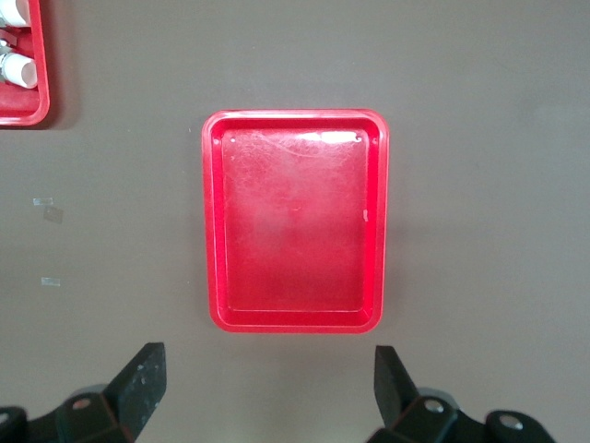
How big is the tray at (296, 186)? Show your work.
Real size: about 33.2 cm
Edge pixels: (295, 110), (295, 331)
Size in the image = 331 - 110 = 221 px
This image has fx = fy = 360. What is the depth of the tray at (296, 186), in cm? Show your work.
Depth = focal length * real size / size in the image = 360 * 33.2 / 221 = 54.1 cm
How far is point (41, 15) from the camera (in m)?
0.514
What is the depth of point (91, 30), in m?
0.518
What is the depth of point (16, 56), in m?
0.490
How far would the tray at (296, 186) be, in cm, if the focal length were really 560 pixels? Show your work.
Depth = focal length * real size / size in the image = 560 * 33.2 / 221 = 84.1 cm
